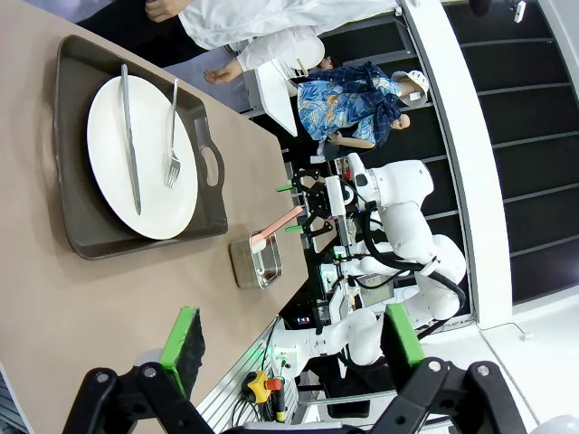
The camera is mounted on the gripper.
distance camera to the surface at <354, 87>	1842 millimeters
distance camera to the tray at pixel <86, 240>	333 millimeters
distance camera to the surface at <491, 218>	4097 millimeters
